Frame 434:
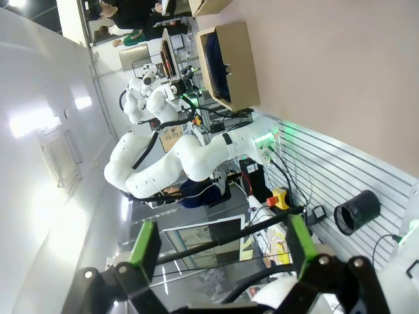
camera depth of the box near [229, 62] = 0.58 m
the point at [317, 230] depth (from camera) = 0.79 m
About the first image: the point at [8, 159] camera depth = 1.62 m
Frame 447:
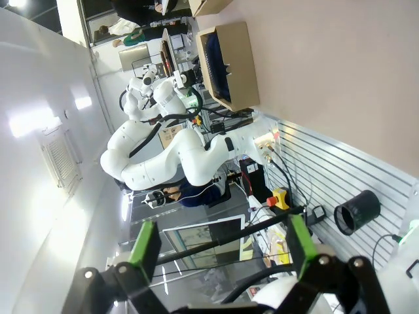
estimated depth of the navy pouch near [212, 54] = 0.66 m
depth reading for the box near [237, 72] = 0.60 m
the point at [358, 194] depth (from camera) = 0.53 m
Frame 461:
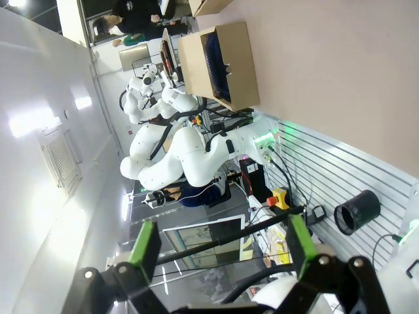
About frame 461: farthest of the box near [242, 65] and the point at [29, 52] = the point at [29, 52]
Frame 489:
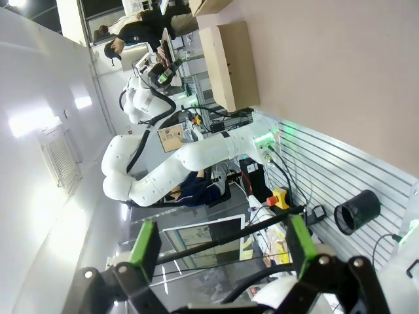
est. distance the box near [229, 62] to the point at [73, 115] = 3.94 m
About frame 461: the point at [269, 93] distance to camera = 0.57 m
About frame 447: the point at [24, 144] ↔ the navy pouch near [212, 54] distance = 2.35 m
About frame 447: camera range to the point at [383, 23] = 0.19 m
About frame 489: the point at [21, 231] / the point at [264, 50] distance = 2.25 m
